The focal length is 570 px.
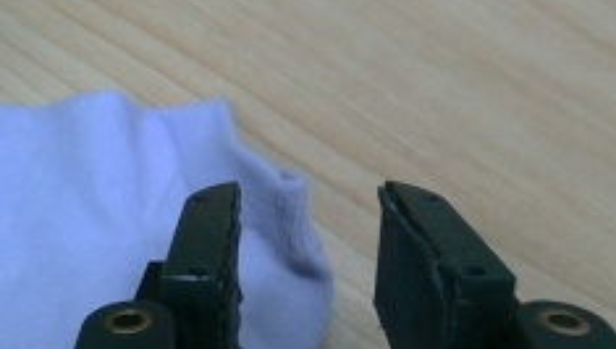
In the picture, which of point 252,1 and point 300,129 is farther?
point 252,1

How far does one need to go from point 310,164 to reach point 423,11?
0.226 ft

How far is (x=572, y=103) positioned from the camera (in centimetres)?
17.0

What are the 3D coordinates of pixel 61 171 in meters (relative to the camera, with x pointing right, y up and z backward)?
(-0.066, 0.001, -0.146)

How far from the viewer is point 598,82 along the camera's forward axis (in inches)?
6.84

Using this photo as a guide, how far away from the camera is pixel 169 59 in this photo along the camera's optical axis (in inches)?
6.89

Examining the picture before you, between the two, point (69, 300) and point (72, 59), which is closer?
point (69, 300)

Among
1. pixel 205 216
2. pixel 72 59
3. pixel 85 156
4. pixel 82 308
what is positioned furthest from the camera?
pixel 72 59

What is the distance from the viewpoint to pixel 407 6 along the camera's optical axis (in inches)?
7.43

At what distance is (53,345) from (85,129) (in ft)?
0.205

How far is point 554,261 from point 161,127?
0.354 feet

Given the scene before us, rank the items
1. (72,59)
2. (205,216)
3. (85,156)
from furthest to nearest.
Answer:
(72,59) > (85,156) > (205,216)

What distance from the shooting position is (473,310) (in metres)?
0.073

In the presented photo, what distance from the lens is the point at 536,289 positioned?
0.139 meters

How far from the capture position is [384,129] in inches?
6.40

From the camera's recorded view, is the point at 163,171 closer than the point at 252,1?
Yes

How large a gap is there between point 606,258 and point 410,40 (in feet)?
0.272

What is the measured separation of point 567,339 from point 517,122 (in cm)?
10.7

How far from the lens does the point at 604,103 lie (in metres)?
0.170

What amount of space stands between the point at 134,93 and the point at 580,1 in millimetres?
144

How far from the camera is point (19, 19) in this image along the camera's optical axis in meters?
0.183

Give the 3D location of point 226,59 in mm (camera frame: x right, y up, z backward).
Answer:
(-25, 36, -175)

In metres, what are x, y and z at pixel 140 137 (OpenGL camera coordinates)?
(-0.046, 0.010, -0.154)
